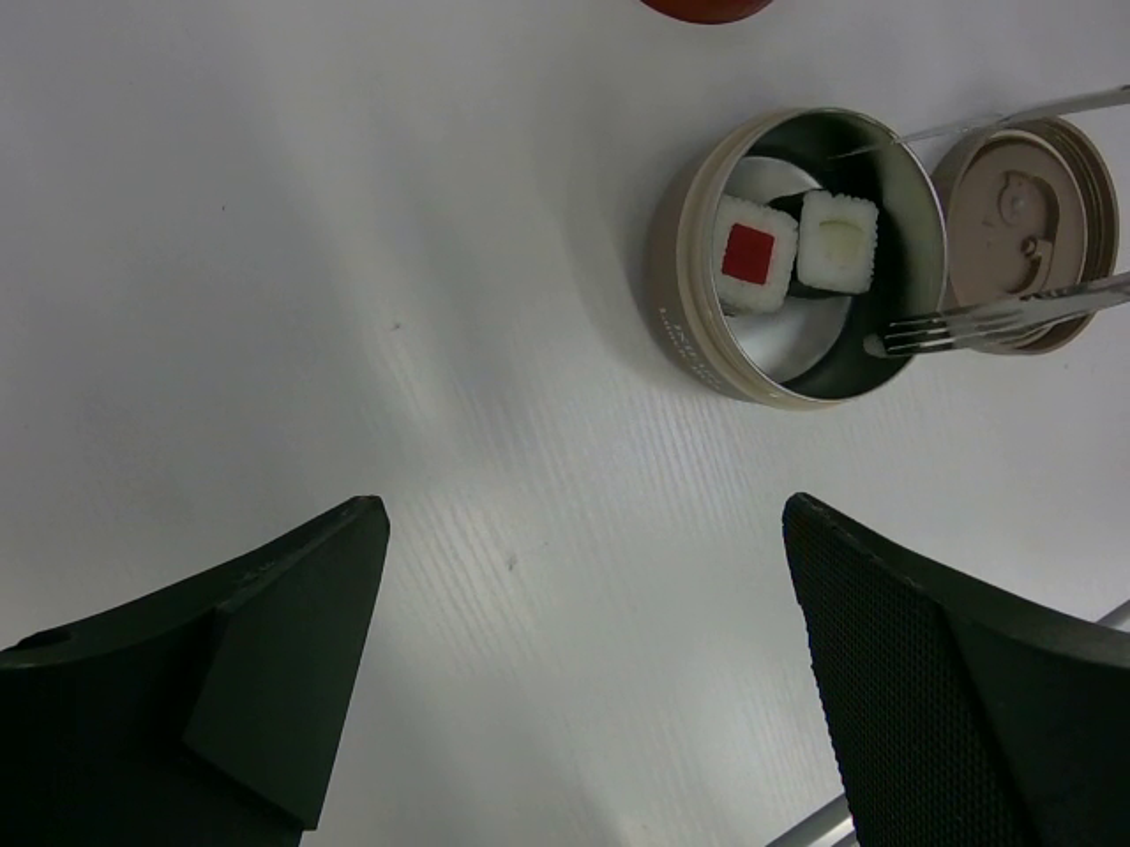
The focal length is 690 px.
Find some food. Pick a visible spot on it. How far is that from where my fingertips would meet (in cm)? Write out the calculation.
Where the fingertips would meet: pixel (578, 513), depth ≈ 14.9 cm
Food: pixel (754, 237), depth ≈ 26.8 cm
Forward = object depth - fingertip depth = 26.8 - 14.9 = 11.9 cm
Right of the fingertips ≈ 7.0 cm
Down from the fingertips ≈ -9.2 cm
Total distance = √(forward² + right² + down²) = √(11.9² + 7.0² + (-9.2)²) = 16.6 cm
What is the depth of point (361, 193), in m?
0.249
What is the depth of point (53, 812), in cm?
6.2
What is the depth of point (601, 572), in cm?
29.4
